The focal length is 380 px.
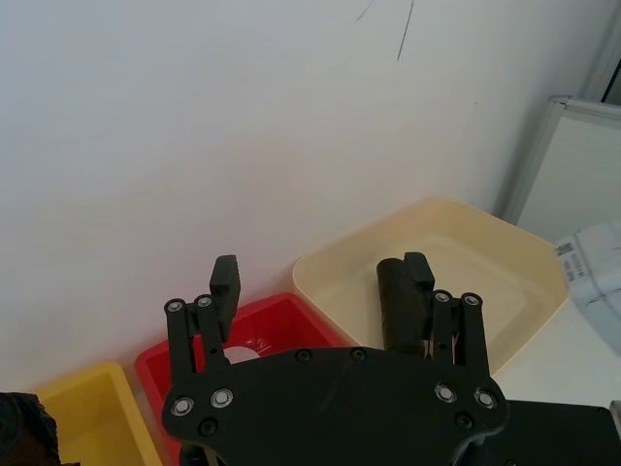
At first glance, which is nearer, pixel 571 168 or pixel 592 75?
pixel 571 168

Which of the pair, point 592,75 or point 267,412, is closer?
point 267,412

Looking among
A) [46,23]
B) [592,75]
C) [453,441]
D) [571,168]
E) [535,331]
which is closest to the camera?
[453,441]

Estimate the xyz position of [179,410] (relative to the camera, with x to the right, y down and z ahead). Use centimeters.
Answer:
(-3.5, 4.7, 10.1)

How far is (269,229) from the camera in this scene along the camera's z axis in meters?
0.44

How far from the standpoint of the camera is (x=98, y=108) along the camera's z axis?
0.27m

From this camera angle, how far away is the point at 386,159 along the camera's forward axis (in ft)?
1.74

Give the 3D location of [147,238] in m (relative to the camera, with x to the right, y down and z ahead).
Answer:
(-0.145, 0.004, 0.339)

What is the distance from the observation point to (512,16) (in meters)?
0.54

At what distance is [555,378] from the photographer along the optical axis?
0.46 metres

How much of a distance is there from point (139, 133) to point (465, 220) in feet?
1.76

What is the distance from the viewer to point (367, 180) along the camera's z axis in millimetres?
527

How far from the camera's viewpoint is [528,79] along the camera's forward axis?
2.202 feet

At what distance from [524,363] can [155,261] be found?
45.4 cm

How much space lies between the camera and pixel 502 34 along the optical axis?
549 millimetres

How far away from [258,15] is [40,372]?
351mm

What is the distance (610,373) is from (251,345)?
0.45m

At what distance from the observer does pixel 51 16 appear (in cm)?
22.9

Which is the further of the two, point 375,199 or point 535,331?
point 375,199

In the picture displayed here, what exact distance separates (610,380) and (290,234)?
435 millimetres

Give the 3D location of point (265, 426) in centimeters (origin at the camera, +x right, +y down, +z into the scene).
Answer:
(-1.1, 4.9, 9.6)

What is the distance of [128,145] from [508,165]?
77.3cm

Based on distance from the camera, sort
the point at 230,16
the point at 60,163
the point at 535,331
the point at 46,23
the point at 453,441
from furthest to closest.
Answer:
the point at 535,331 → the point at 230,16 → the point at 60,163 → the point at 46,23 → the point at 453,441
